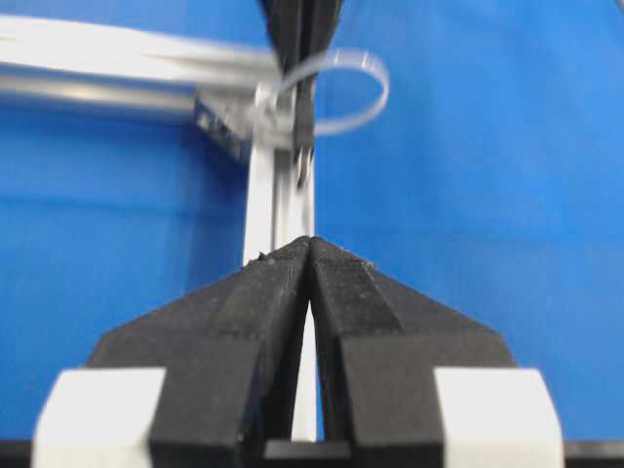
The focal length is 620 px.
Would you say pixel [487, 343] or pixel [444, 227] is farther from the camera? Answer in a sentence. Comparing pixel [487, 343] with pixel [444, 227], the object at greater depth is pixel [444, 227].
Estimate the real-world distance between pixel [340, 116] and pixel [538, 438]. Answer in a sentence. Between pixel [340, 116] and pixel [538, 438], the distance is 30.6 centimeters.
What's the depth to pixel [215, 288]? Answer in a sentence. The distance from the camera to pixel [215, 288] is 10.2 centimeters.
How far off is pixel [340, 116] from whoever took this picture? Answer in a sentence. Pixel [340, 116] appears at a camera distance of 35.5 centimeters.
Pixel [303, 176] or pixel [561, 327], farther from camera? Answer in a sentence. Measured from the camera, the farther of pixel [303, 176] and pixel [561, 327] is pixel [561, 327].
